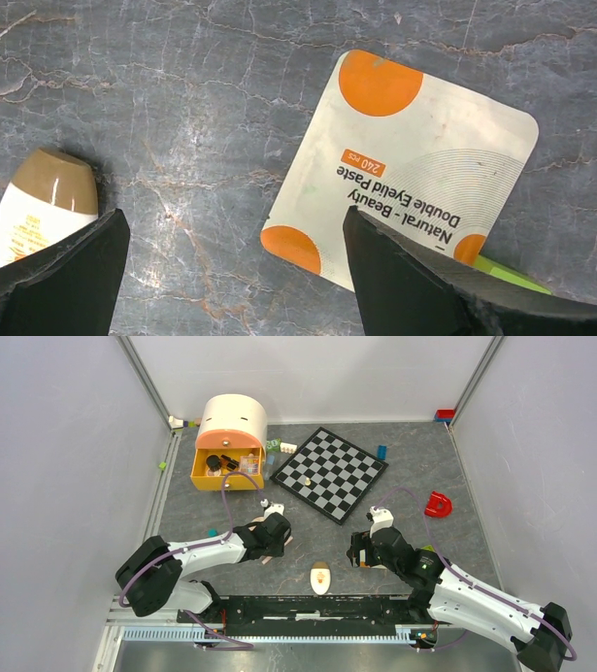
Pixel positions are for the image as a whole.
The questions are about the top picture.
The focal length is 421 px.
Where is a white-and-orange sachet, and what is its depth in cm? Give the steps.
Location: (412, 171)
Endpoints: (302, 140), (492, 225)
Span in pixels = sqrt((492 - 302)^2 + (225 - 140)^2) = 208 px
Real span ≈ 9.9 cm
Depth = focal length * real span / span in pixels = 421 * 9.9 / 208 = 20.0 cm
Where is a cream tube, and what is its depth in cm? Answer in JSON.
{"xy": [44, 210], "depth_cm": 22.7}
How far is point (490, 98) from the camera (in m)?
0.197
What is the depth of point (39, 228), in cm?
22.8
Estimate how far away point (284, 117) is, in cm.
22.1
